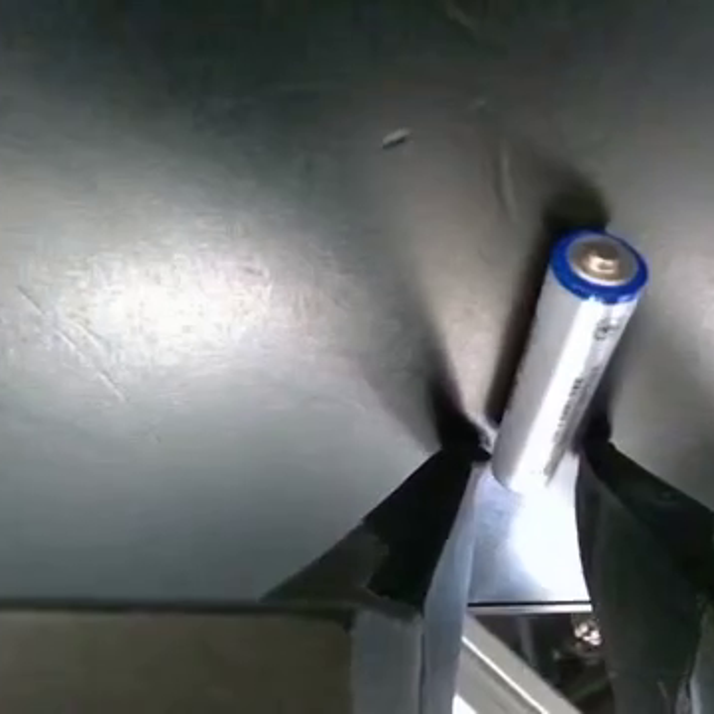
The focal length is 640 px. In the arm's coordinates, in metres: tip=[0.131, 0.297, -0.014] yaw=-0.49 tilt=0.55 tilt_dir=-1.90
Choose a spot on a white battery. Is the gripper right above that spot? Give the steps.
White battery: pixel (570, 367)
Going straight down, the gripper lands at: (513, 471)
Error right in the picture ≈ 0.005 m
Error up in the picture ≈ 0.031 m
Picture right, in the arm's axes = (cos(yaw), sin(yaw)) = (cos(-0.49), sin(-0.49)) = (0.882, -0.471)
Picture up, in the arm's axes = (-sin(yaw), cos(yaw)) = (0.471, 0.882)
Move = error right × picture right + error up × picture up = 0.005 × (0.882, -0.471) + 0.031 × (0.471, 0.882) = (0.019, 0.025) m
New position = tip + move = (0.131, 0.297) + (0.019, 0.025) = (0.150, 0.322) m
Distance to move = √(0.019² + 0.025²) = 0.031 m
Lined up (within 0.02 m)? 0.031 ≥ 0.02, so no
